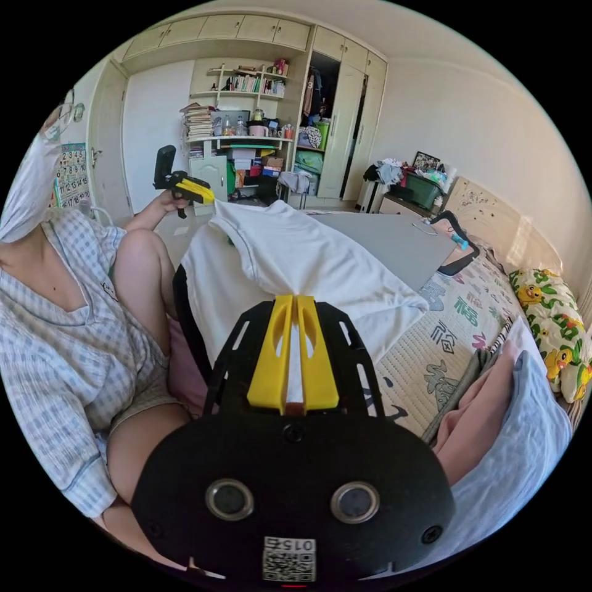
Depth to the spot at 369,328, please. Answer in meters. 0.27
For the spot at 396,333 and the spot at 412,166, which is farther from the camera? spot at 412,166
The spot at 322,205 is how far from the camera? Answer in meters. 2.48
